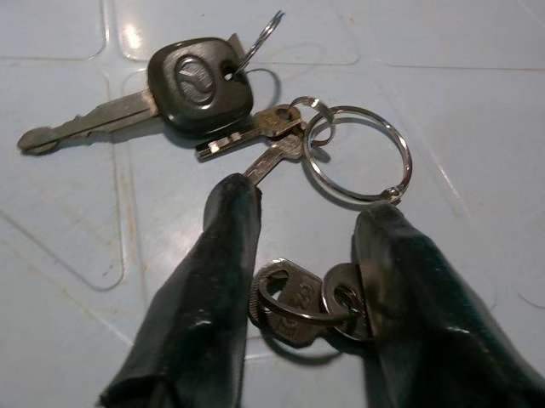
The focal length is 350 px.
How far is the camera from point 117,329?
88mm

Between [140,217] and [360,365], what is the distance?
7.7 cm

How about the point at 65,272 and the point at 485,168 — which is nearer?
the point at 65,272

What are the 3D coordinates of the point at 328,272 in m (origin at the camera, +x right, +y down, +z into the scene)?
(0.017, 0.022, 0.107)

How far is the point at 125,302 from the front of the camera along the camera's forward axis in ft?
0.301

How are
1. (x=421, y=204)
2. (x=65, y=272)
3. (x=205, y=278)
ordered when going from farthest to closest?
(x=421, y=204), (x=65, y=272), (x=205, y=278)

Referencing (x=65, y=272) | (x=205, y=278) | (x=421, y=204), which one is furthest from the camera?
(x=421, y=204)

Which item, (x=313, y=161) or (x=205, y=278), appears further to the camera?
(x=313, y=161)

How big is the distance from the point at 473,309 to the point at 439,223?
0.069 meters

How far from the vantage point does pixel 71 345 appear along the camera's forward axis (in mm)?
86

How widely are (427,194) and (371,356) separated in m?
0.065

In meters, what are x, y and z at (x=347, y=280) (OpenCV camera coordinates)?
(0.022, 0.024, 0.103)

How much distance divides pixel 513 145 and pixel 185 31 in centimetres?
15.2

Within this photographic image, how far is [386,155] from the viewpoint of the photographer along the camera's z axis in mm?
136

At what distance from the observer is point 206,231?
0.085 metres

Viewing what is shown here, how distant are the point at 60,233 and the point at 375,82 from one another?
139mm

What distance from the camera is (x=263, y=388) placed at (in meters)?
0.088

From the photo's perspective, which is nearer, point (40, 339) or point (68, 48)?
point (40, 339)

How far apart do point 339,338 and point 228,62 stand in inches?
3.80

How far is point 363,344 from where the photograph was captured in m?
0.097

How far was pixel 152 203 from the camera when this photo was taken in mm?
108

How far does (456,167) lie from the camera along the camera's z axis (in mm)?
140

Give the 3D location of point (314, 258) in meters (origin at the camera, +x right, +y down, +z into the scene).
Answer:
(0.013, 0.018, 0.106)
